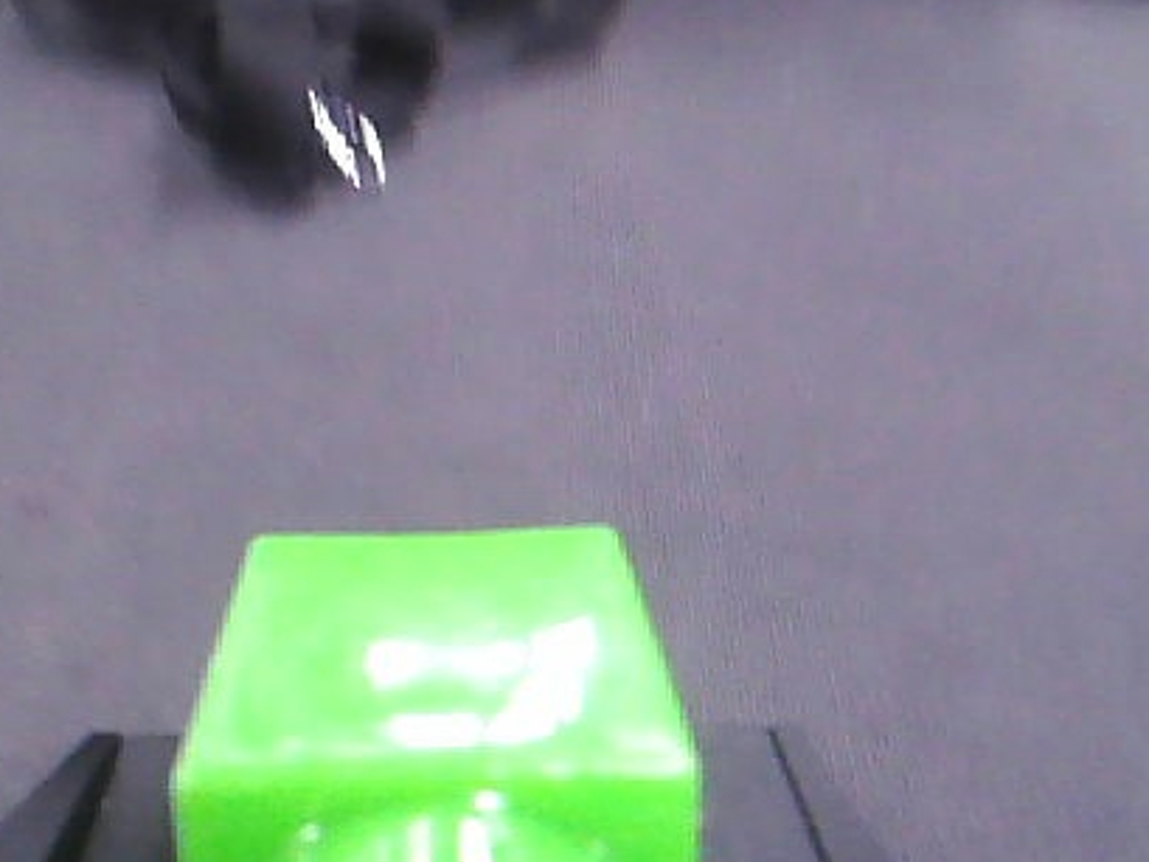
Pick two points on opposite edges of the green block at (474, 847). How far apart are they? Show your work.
True span ≈ 3.3 cm
Edge pixels: (181, 851), (698, 844)
Span in pixels = sqrt((698 - 181)^2 + (851 - 844)^2) = 517 px
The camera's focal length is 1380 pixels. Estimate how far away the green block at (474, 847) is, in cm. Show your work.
Depth = focal length * true span / span in pixels = 1380 * 3.3 / 517 = 8.8 cm
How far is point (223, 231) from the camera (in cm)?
54.1
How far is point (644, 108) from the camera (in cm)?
63.0
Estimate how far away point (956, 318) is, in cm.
51.2
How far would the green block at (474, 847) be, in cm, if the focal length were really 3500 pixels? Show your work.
Depth = focal length * true span / span in pixels = 3500 * 3.3 / 517 = 22.3 cm
